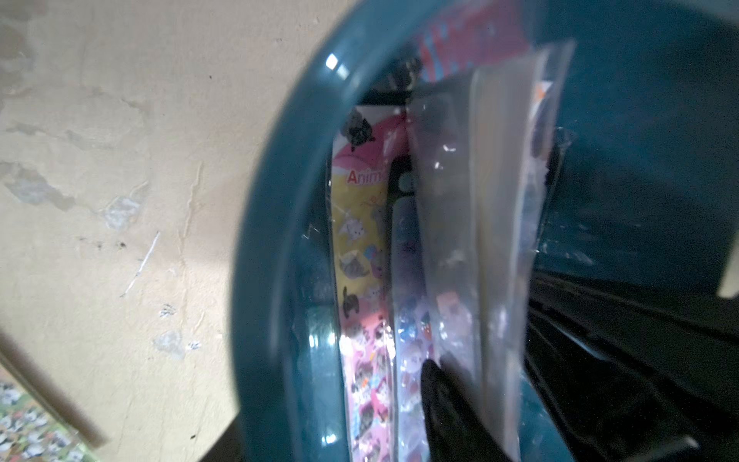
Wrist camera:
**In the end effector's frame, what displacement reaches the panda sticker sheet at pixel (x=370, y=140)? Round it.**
Right 1 centimeter / up 7 centimeters / forward 6 centimeters

